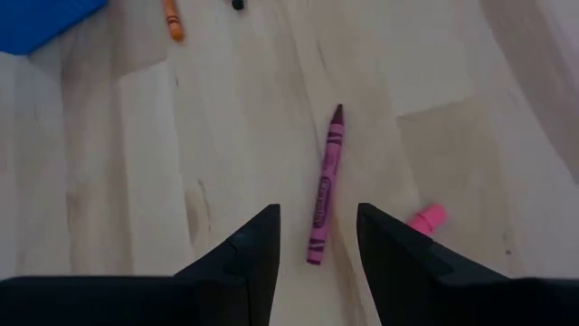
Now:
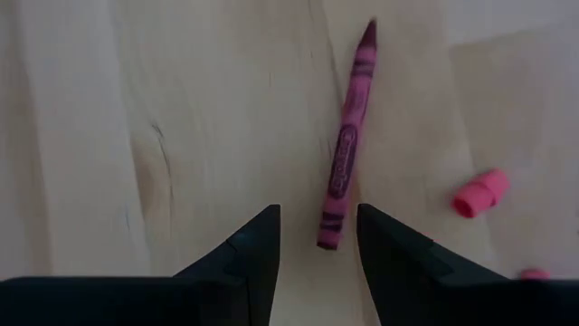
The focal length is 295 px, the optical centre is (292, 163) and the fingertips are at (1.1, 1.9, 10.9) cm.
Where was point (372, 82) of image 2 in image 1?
[341, 147]
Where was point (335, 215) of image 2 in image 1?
[318, 240]
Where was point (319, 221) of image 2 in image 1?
[307, 245]
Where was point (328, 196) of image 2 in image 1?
[313, 226]
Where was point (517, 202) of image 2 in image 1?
[454, 229]
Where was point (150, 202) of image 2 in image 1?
[196, 235]
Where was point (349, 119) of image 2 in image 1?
[325, 173]
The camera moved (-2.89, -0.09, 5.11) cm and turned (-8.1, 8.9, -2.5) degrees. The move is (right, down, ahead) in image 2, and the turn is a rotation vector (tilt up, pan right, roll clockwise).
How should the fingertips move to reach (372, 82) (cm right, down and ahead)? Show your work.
In image 1: (341, 147)
Lens distortion: small
With the camera's turn undone = (341, 147) rotated by (8.1, -8.9, 2.5) degrees = (297, 106)
Shift in x = 297 - 372 = -75 px
Pixels from centre = 297 - 292 = 5 px
Depth = (focal length * move right - pixels from centre * move ahead) / shift = (295 * (-2.89) - 5 * 5.11) / (-75) = (-852.55 - 25.55) / (-75) = -878.1 / (-75) = 11.7 cm
Right of the camera = (x - centre x) * depth / focal length = (372 - 292) * 11.7 / 295 = 3.2 cm
Down from the camera = (y - centre y) * depth / focal length = (82 - 163) * 11.7 / 295 = -3.2 cm
Offset = (right, down, depth) - fingertips = (3.2, -3.2, 11.7) - (1.1, 1.9, 10.9) = (2.1, -5.1, 0.8) cm
Would the fingertips close on that exact spot? no
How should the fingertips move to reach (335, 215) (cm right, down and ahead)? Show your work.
In image 1: (318, 240)
Lens distortion: small
With the camera's turn undone = (318, 240) rotated by (8.1, -8.9, 2.5) degrees = (270, 197)
Shift in x = 270 - 335 = -65 px
Pixels from centre = 270 - 292 = -22 px
Depth = (focal length * move right - pixels from centre * move ahead) / shift = (295 * (-2.89) - (-22) * 5.11) / (-65) = (-852.55 - (-112.42)) / (-65) = -740.13 / (-65) = 11.4 cm
Right of the camera = (x - centre x) * depth / focal length = (335 - 292) * 11.4 / 295 = 1.7 cm
Down from the camera = (y - centre y) * depth / focal length = (215 - 163) * 11.4 / 295 = 2.0 cm
Offset = (right, down, depth) - fingertips = (1.7, 2.0, 11.4) - (1.1, 1.9, 10.9) = (0.6, 0.1, 0.5) cm
Would the fingertips close on that exact spot? yes
